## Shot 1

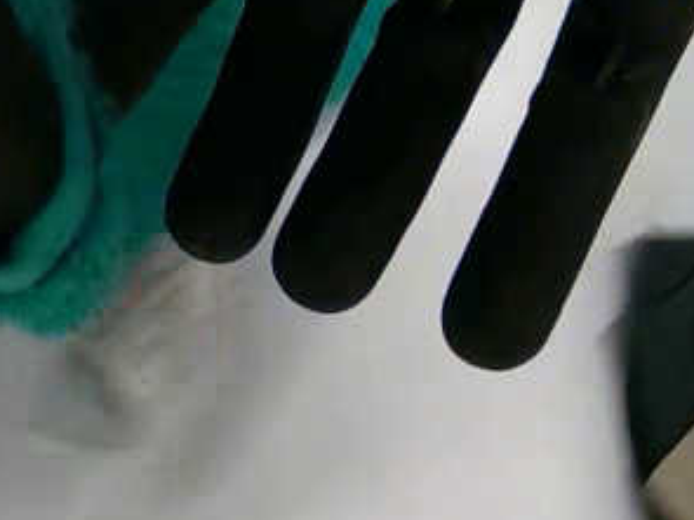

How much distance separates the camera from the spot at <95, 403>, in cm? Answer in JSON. {"result_cm": 22.1}
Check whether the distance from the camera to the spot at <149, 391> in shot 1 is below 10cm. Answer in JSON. {"result": false}
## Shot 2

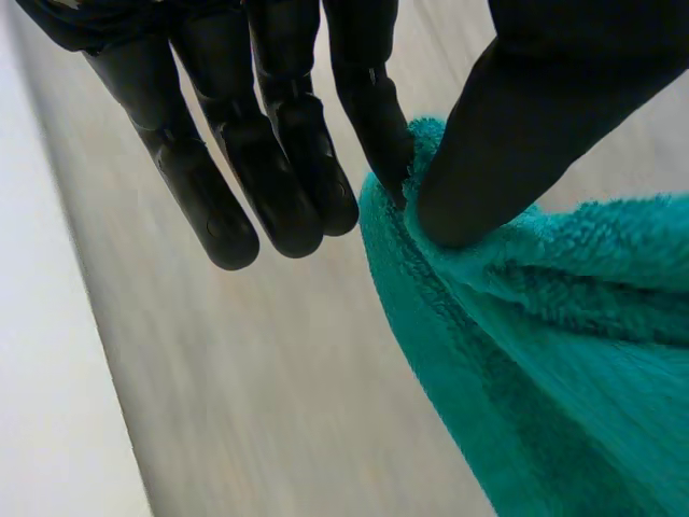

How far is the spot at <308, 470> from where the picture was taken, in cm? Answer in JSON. {"result_cm": 46.8}
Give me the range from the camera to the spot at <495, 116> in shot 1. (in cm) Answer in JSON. {"result_cm": 33.3}
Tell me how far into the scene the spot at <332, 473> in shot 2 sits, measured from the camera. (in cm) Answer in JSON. {"result_cm": 46.5}
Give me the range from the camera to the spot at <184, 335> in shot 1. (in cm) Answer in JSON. {"result_cm": 23.6}
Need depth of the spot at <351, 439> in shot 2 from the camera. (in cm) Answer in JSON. {"result_cm": 46.2}
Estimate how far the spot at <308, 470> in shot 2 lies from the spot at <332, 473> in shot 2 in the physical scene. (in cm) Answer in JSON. {"result_cm": 2.7}
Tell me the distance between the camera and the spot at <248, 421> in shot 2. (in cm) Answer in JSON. {"result_cm": 48.0}
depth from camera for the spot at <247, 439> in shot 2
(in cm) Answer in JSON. {"result_cm": 48.0}
